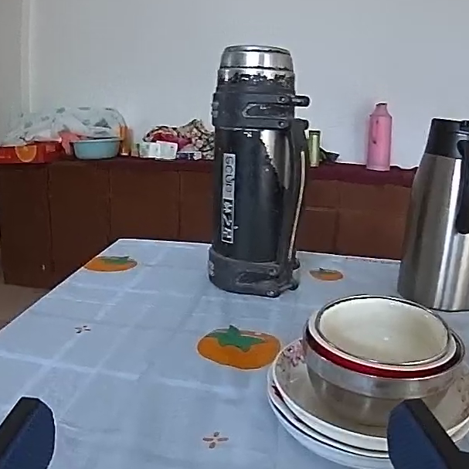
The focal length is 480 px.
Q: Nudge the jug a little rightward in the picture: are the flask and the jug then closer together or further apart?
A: Further apart.
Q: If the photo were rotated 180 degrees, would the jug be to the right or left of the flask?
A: Left.
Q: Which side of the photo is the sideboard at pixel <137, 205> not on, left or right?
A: Right.
